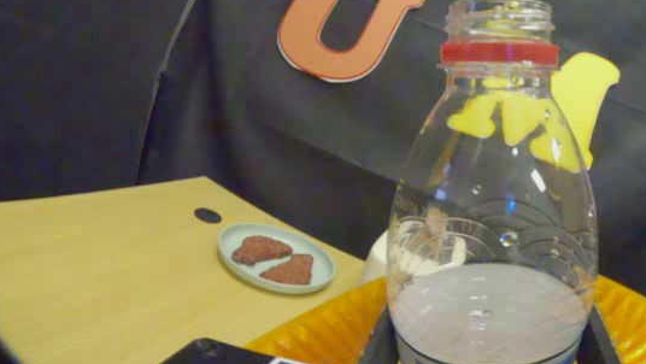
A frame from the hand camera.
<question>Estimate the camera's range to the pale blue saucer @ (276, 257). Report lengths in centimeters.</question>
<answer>68.4 centimeters</answer>
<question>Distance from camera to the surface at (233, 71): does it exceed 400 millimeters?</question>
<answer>Yep</answer>
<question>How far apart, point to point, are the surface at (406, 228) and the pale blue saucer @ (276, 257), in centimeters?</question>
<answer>60.3 centimeters</answer>
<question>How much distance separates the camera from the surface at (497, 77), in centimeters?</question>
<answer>8.7 centimeters</answer>
